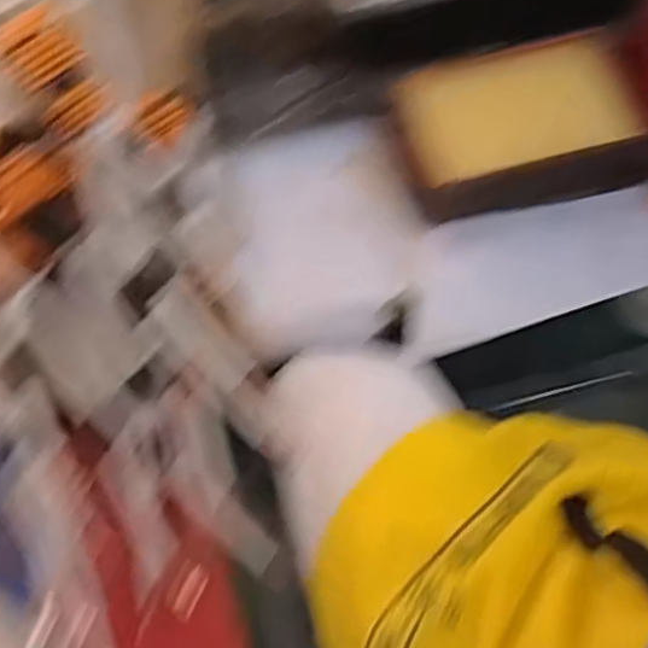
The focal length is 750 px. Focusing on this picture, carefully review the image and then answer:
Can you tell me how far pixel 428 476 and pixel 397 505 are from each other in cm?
3.2

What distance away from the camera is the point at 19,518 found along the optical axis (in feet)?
1.82

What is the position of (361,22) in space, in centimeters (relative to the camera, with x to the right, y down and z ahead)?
(3.4, -28.4, 68.0)

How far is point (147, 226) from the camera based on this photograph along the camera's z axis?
0.65 m

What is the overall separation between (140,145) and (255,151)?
122mm

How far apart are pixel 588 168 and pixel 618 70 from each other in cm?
9.7

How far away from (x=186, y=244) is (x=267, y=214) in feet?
0.41

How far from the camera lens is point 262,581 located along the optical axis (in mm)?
624

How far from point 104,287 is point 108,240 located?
1.59 inches

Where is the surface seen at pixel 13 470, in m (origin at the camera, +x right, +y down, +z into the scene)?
(-0.221, 0.102, 0.578)

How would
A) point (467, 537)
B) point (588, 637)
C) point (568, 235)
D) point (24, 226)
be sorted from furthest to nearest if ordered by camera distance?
point (568, 235) → point (24, 226) → point (467, 537) → point (588, 637)

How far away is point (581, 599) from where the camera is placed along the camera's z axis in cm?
47.8

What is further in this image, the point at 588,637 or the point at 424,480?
the point at 424,480

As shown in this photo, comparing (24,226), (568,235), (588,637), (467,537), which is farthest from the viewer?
(568,235)

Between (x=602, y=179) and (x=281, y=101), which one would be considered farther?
(x=281, y=101)

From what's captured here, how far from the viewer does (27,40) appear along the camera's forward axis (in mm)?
589

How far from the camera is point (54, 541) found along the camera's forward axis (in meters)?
0.55

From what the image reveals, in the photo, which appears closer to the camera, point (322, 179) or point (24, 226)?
point (24, 226)

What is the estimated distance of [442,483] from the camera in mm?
572

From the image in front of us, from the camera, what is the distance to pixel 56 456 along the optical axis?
0.57 meters

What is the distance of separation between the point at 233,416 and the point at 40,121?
284 mm

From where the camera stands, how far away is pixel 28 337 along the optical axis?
2.032 ft

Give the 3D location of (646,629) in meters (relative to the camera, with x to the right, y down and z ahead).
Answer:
(0.183, 0.172, 0.434)
